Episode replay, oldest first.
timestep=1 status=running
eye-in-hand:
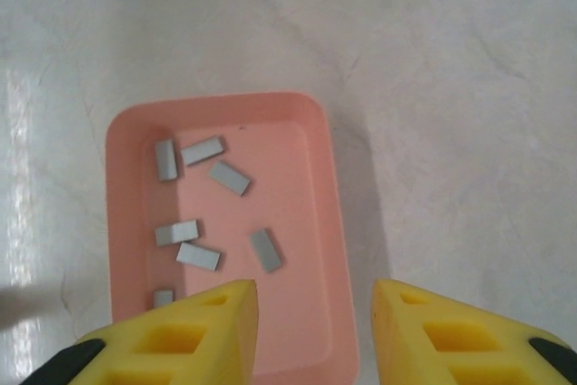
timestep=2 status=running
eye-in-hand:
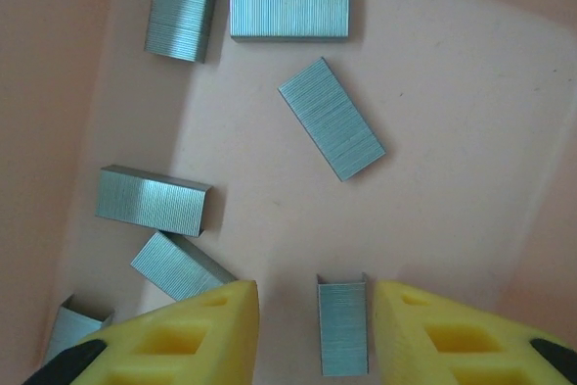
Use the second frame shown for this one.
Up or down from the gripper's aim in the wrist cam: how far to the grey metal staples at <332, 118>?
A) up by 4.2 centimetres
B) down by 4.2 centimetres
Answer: A
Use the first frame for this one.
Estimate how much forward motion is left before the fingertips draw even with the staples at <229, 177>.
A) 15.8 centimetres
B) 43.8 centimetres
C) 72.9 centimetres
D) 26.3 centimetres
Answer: A
